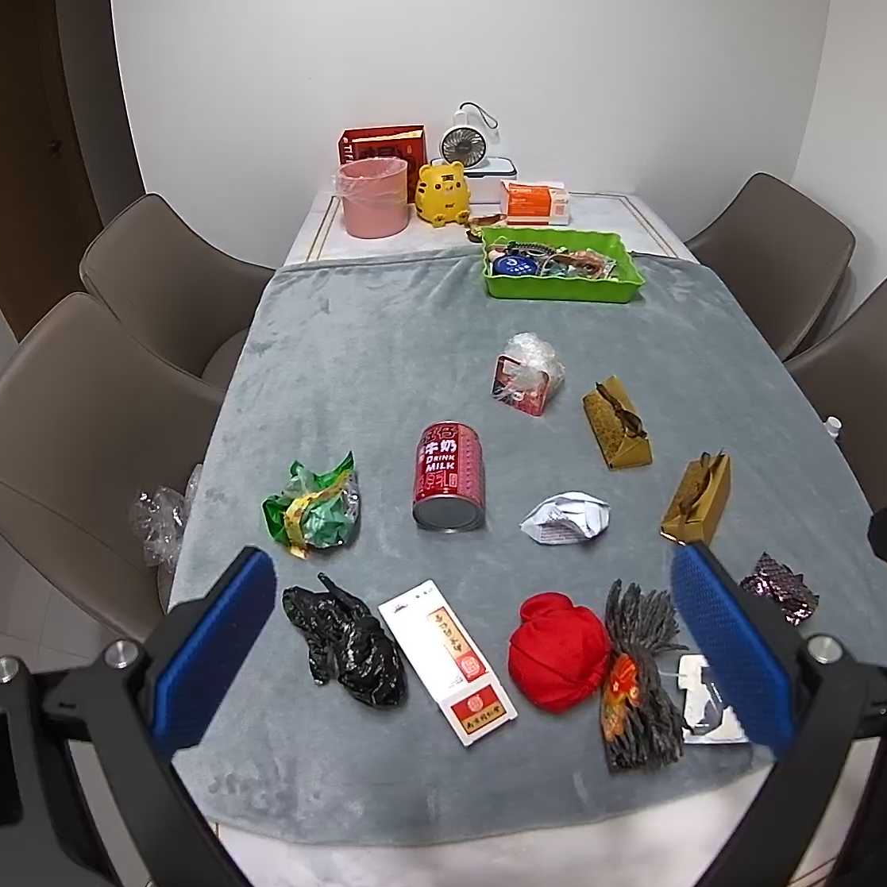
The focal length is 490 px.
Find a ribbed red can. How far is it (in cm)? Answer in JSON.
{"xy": [448, 483], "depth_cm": 42.3}
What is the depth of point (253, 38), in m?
0.738
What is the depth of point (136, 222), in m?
0.798
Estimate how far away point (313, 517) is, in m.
0.400
